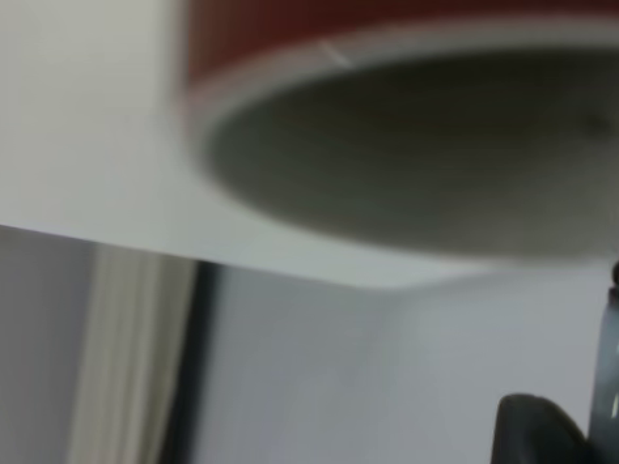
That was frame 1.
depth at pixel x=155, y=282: 113.0 centimeters
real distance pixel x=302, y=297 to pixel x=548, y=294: 38.0 centimeters
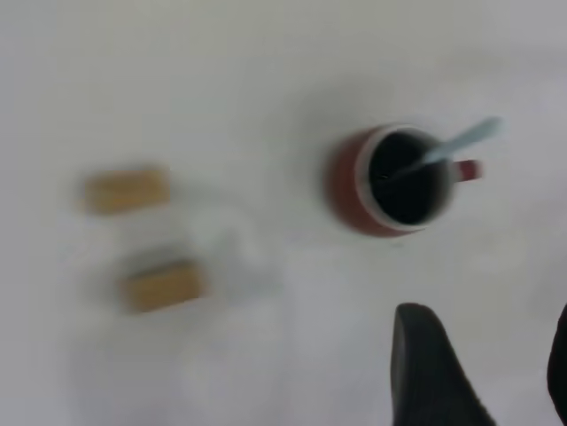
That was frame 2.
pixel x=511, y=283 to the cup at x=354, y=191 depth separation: 9.0 centimeters
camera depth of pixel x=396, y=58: 51.0 centimeters
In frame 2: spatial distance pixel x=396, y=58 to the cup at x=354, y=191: 15.0 centimeters
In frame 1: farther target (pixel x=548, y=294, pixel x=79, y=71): pixel x=548, y=294
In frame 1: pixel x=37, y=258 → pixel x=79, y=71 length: 120.3 centimeters
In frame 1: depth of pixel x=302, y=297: 85.6 centimeters
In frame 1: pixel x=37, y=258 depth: 142.3 centimeters
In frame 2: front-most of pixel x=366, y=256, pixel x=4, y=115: pixel x=4, y=115
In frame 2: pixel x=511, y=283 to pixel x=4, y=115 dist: 47.9 centimeters
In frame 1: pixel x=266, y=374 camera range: 90.8 centimeters
